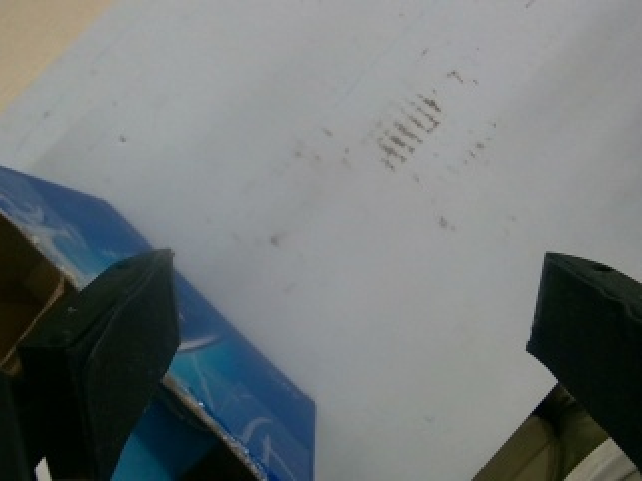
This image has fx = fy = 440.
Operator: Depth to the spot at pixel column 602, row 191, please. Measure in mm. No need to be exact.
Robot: around 383 mm
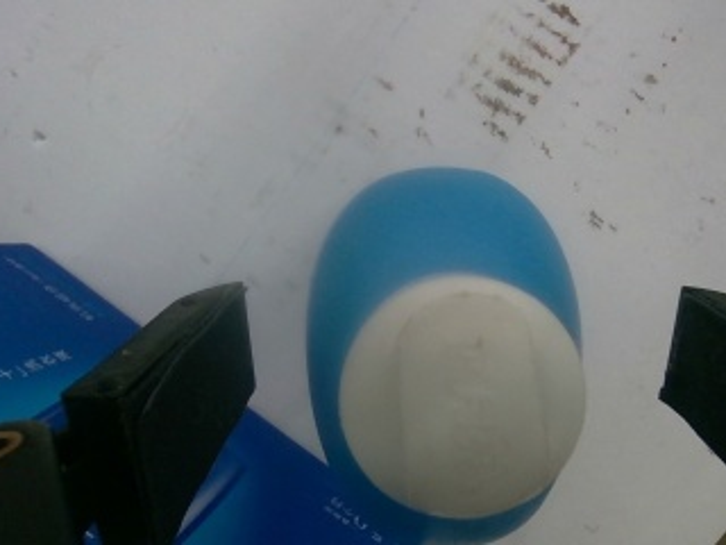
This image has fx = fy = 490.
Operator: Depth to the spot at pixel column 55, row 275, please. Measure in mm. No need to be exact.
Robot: around 251 mm
